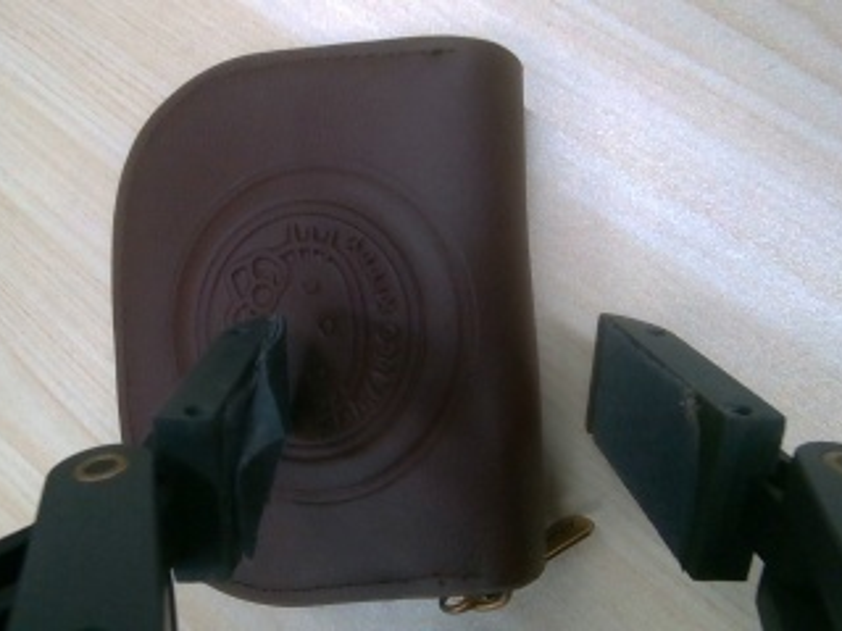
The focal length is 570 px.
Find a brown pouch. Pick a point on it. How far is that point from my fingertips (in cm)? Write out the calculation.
Where the fingertips would meet: pixel (433, 349), depth ≈ 11.2 cm
Brown pouch: pixel (322, 193), depth ≈ 11.6 cm
Forward = object depth - fingertip depth = 11.6 - 11.2 = 0.4 cm
Right of the fingertips ≈ -2.2 cm
Down from the fingertips ≈ -3.1 cm
Straight-line distance = √(forward² + right² + down²) = √(0.4² + (-2.2)² + (-3.1)²) = 3.8 cm
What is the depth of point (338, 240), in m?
0.115
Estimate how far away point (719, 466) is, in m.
0.067
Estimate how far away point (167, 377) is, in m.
0.117
